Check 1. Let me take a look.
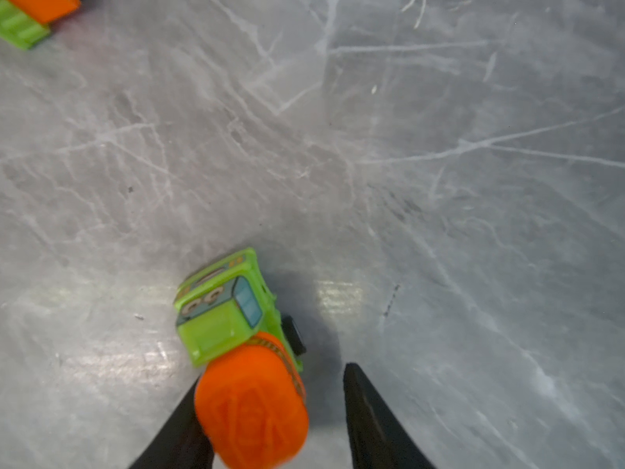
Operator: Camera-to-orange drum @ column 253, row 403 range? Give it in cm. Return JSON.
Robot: {"answer_cm": 6.3}
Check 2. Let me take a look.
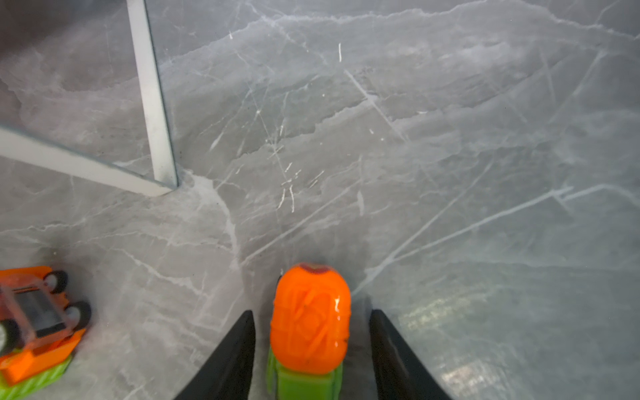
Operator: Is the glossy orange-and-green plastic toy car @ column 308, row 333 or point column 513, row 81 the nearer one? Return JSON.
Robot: {"answer": "glossy orange-and-green plastic toy car @ column 308, row 333"}
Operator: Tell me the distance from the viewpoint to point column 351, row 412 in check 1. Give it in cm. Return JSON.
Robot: {"answer_cm": 9.0}
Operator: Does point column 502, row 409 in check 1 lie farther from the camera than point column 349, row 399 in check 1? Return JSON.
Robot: {"answer": true}
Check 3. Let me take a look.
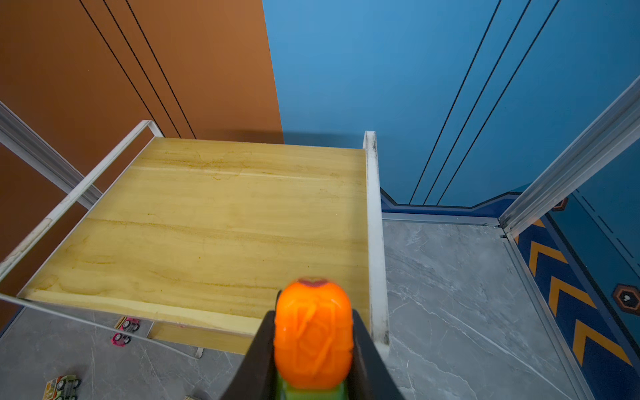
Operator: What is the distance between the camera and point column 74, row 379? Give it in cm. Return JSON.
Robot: {"answer_cm": 41.2}
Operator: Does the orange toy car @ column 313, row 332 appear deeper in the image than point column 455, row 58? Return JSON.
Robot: {"answer": false}
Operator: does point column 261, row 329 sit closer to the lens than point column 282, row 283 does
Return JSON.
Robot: {"answer": true}
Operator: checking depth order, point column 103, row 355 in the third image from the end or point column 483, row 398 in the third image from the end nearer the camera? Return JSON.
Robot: {"answer": "point column 103, row 355 in the third image from the end"}
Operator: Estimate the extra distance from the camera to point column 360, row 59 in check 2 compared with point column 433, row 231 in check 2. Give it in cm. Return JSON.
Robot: {"answer_cm": 2.4}
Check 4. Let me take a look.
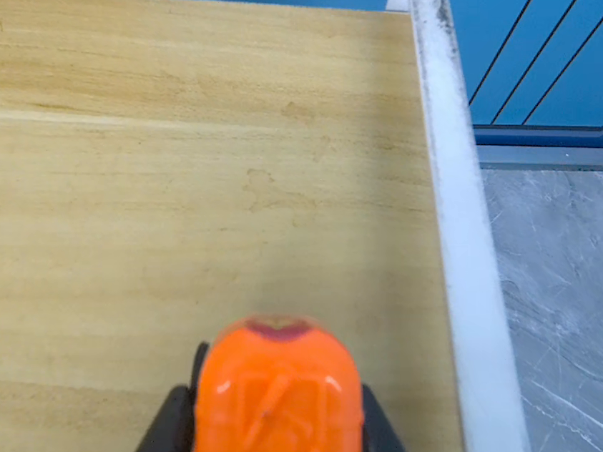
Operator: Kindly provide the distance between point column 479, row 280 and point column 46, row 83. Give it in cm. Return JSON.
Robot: {"answer_cm": 13.8}
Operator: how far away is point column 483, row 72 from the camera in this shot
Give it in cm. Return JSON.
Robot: {"answer_cm": 47.2}
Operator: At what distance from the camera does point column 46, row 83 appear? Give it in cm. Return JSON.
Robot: {"answer_cm": 14.7}
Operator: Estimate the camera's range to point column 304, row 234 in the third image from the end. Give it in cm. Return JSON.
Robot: {"answer_cm": 11.1}
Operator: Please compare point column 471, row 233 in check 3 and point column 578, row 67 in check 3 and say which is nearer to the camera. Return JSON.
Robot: {"answer": "point column 578, row 67 in check 3"}
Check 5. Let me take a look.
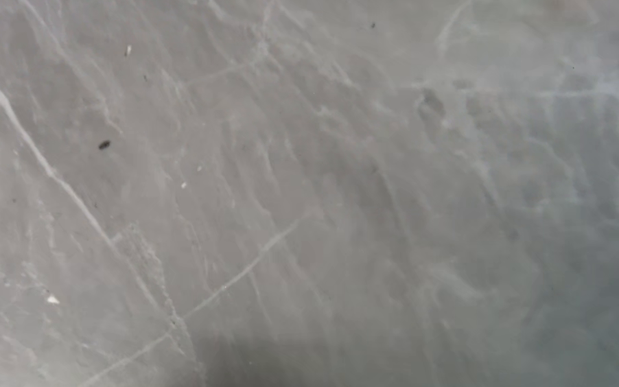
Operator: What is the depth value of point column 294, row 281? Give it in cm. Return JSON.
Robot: {"answer_cm": 12.2}
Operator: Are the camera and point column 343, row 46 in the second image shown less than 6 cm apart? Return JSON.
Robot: {"answer": false}
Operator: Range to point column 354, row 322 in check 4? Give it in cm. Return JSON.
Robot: {"answer_cm": 13.0}
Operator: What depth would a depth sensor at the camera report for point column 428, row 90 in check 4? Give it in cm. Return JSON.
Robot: {"answer_cm": 12.7}
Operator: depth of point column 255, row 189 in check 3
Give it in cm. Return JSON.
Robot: {"answer_cm": 24.2}
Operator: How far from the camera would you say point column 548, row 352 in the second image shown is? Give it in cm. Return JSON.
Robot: {"answer_cm": 9.0}
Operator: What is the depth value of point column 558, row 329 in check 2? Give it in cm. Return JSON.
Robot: {"answer_cm": 9.1}
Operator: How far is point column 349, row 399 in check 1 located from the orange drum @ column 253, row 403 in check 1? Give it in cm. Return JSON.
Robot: {"answer_cm": 4.1}
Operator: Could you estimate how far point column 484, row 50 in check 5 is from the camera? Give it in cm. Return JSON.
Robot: {"answer_cm": 14.2}
